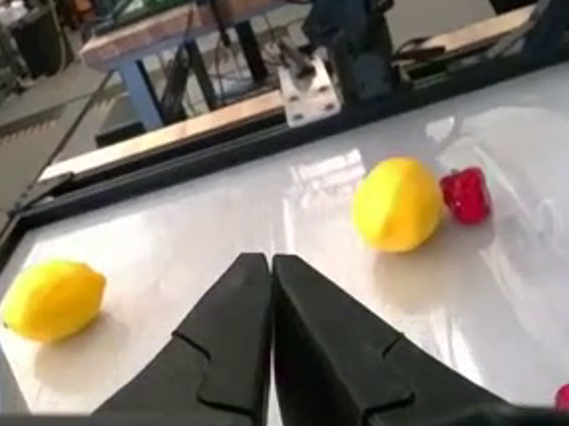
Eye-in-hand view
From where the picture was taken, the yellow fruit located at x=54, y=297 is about 42 cm away.
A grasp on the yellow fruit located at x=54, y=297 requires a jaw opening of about 6 cm.
